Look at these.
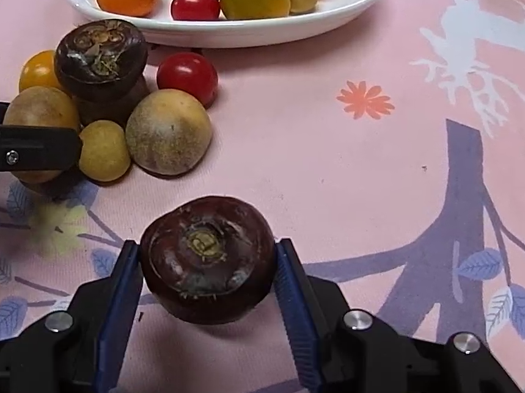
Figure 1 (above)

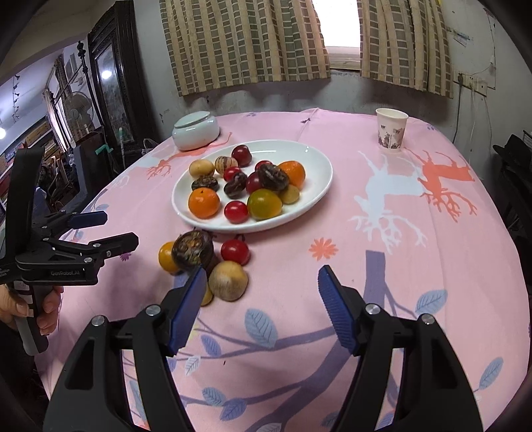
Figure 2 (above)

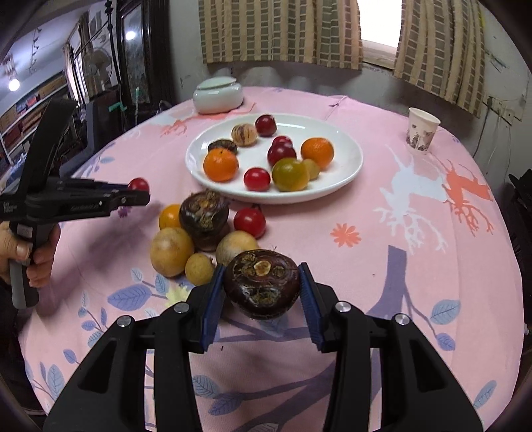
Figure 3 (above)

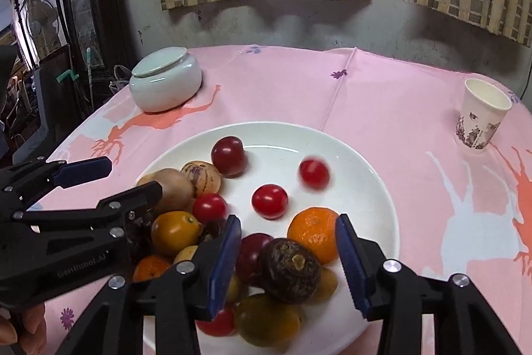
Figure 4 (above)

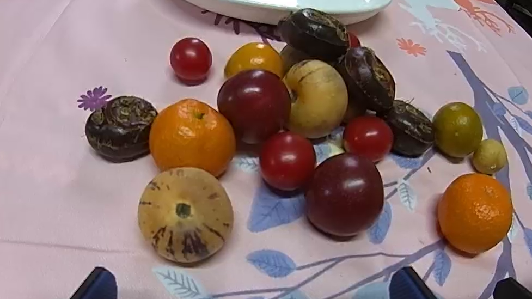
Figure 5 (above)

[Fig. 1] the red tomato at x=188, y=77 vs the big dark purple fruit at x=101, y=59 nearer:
The big dark purple fruit.
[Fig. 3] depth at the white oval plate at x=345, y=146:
29 centimetres.
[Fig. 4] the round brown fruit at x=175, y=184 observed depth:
19 centimetres.
